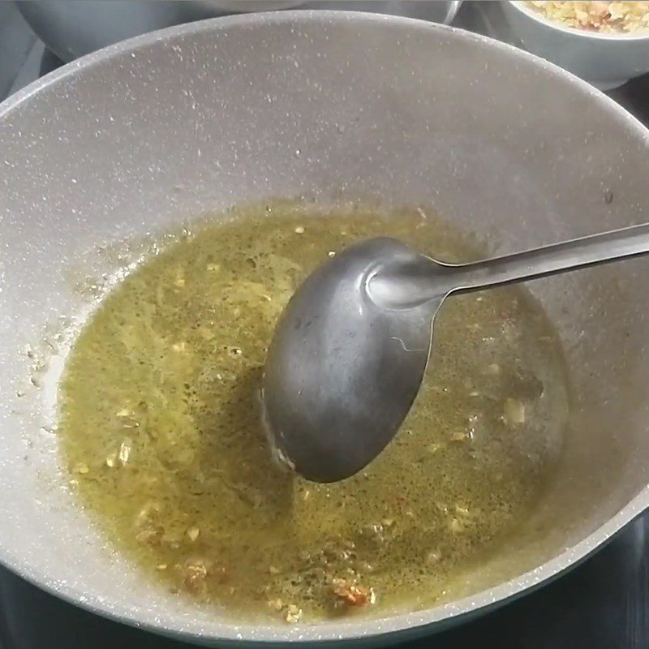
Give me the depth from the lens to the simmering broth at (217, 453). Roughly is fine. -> It's about 21 in away.
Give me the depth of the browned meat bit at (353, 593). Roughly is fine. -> It's about 19 in away.
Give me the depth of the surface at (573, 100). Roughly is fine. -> It's about 21 in away.
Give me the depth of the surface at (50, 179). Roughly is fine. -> It's about 22 in away.
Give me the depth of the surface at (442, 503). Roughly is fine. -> It's about 20 in away.
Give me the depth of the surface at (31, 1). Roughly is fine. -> It's about 23 in away.
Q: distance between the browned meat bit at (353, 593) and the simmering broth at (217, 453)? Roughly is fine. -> Somewhere around 3 in.
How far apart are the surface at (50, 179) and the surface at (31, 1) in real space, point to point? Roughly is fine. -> About 3 in.
